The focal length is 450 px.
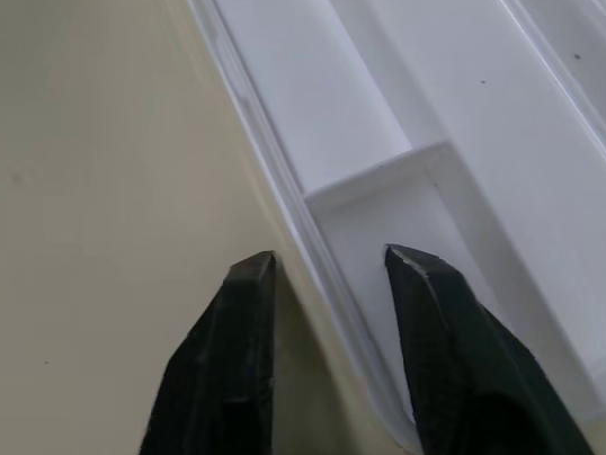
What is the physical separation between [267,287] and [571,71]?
0.326 ft

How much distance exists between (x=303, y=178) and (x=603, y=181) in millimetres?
75

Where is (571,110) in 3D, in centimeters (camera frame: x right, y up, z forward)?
(7.0, 3.0, 11.5)

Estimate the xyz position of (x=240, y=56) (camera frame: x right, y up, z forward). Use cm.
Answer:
(-1.6, 4.5, 11.5)

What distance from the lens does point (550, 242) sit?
0.104 metres

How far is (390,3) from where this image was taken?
0.122m

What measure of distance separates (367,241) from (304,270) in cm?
1.6

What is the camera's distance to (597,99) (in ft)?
0.378

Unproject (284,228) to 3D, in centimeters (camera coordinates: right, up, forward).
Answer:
(-0.4, 0.0, 10.3)

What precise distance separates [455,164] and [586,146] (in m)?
0.035

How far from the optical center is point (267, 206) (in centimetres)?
10.5

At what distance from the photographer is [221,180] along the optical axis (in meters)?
0.107

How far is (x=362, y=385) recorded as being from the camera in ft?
0.309

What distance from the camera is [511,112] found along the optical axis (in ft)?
0.376

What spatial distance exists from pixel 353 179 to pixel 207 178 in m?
0.035

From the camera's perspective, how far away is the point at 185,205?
0.105 meters

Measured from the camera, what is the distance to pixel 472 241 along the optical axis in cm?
10.3

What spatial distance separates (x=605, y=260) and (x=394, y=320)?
2.12 inches
